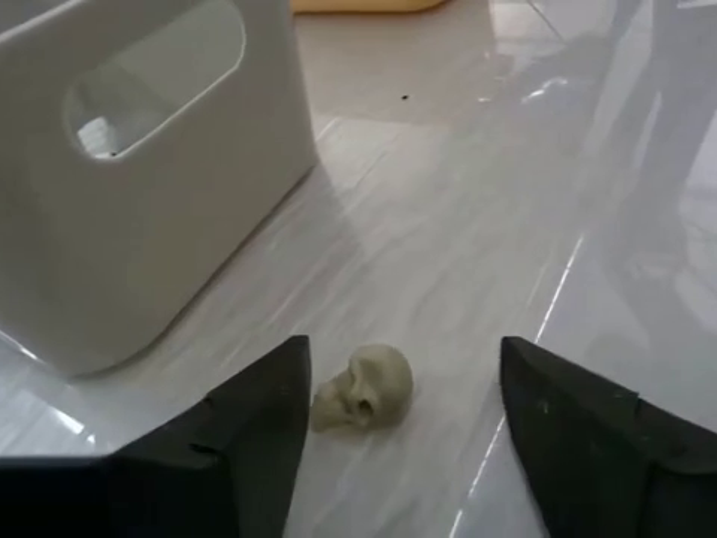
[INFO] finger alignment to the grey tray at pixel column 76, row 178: left: 71mm and up: 39mm
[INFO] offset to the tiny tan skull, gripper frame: left: 9mm, down: 4mm and back: 8mm
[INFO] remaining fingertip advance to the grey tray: 6mm
